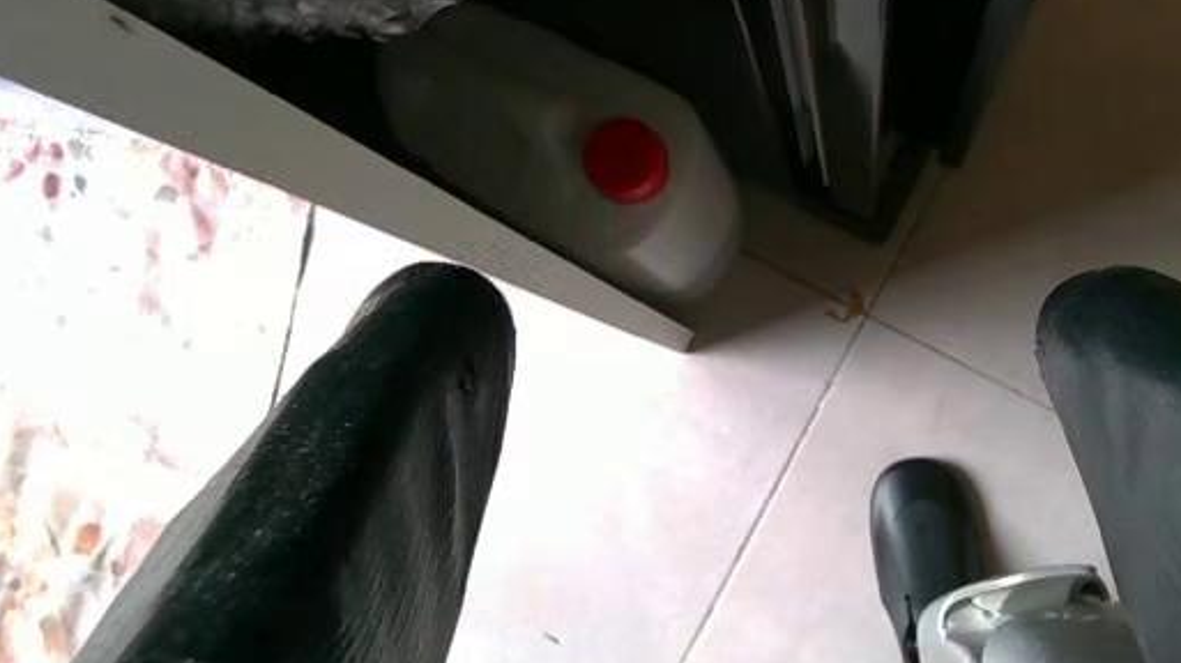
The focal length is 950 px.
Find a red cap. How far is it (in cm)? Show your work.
Location: (625, 157)
Edges: (583, 161), (668, 161)
Size in pixels = 668 - 583 = 85 px
Actual size ≈ 4.3 cm
Distance from the camera = focal length · actual size / size in pixels = 950 · 4.3 / 85 = 48.1 cm
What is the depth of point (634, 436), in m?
0.696
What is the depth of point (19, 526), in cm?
78.7
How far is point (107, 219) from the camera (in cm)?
80.4
